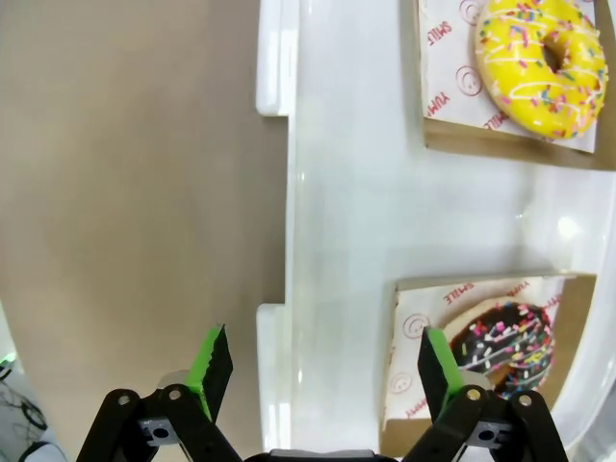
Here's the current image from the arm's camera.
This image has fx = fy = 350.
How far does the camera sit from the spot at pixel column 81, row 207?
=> Depth: 19.5 cm.
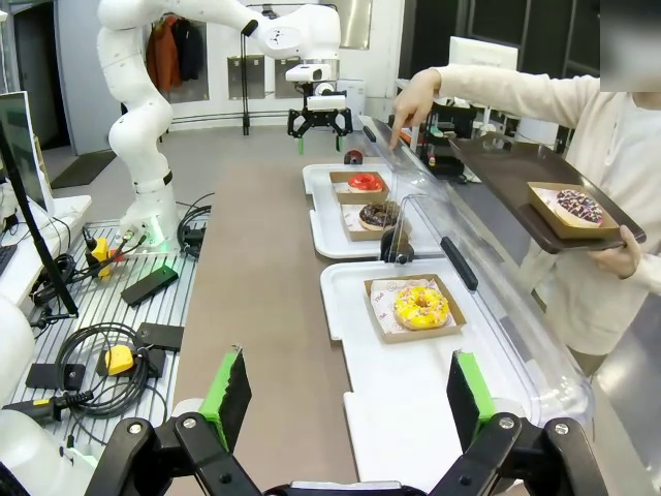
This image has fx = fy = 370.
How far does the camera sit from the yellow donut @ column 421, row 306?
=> Depth: 61.3 cm.
